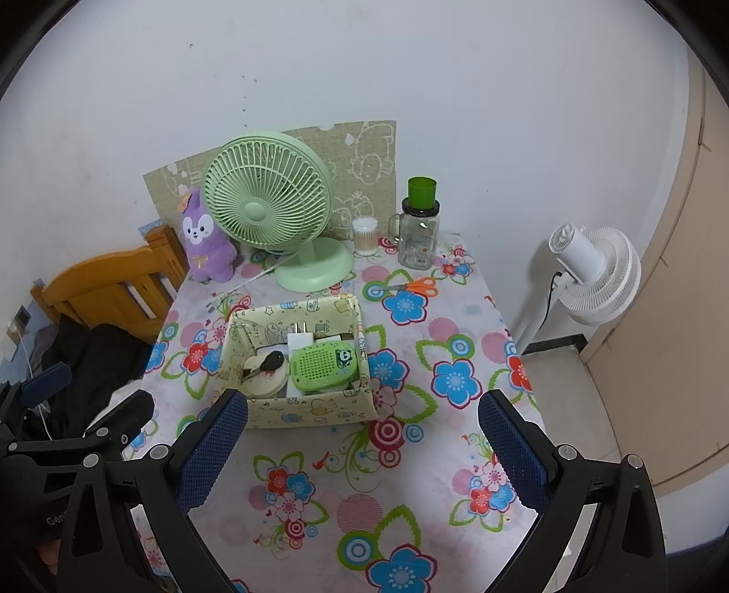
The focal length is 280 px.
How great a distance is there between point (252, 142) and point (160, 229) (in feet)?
1.394

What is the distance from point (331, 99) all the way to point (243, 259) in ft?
1.415

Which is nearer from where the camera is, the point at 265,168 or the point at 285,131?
the point at 265,168

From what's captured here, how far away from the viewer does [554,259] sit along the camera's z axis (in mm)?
752

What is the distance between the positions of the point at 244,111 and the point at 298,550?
2.408 ft

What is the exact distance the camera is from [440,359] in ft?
1.408

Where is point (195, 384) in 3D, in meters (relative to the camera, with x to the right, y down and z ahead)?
(-0.294, 0.128, 0.421)

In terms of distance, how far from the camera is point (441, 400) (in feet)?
1.258

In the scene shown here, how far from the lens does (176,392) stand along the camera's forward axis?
16.14 inches

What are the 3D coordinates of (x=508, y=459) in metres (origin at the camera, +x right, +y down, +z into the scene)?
(0.050, 0.050, 0.077)

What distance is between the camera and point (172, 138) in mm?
419

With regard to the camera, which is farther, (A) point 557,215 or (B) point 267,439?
(A) point 557,215

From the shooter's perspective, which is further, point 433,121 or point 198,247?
point 198,247

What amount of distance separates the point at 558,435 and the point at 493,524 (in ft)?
3.390

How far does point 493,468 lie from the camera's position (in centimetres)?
30.5

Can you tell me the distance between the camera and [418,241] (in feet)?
1.695

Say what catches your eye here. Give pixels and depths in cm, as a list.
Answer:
- pale yellow patterned box (310,411): 31.7 cm
- black key (269,363): 37.9 cm
- green desk fan (269,210): 37.1 cm
- white charger plug (300,340): 40.1 cm
- white floor fan (592,274): 53.4 cm

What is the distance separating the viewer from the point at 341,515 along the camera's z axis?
28.5cm
